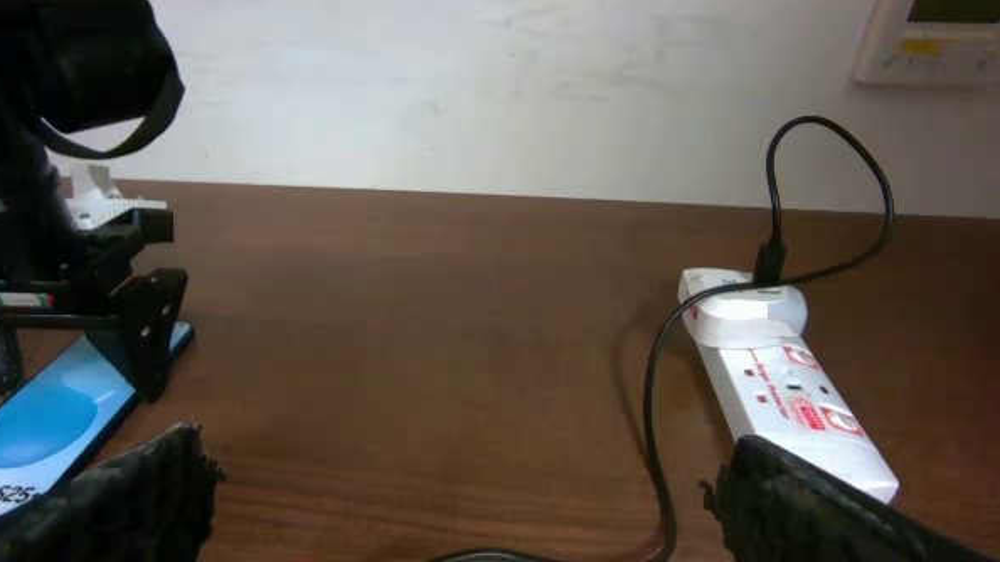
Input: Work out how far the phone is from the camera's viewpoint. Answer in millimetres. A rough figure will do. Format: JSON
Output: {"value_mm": 300}
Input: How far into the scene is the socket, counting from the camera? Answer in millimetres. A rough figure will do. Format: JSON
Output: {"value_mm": 318}
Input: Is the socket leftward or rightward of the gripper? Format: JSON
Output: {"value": "right"}
